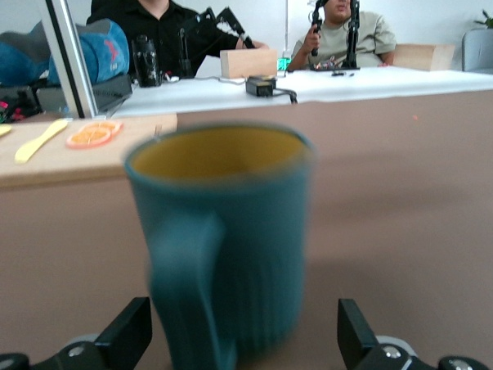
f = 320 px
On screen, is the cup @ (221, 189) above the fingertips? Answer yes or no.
Yes.
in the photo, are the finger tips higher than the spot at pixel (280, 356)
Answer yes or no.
Yes.
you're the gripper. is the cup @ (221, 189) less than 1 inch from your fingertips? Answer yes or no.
No.
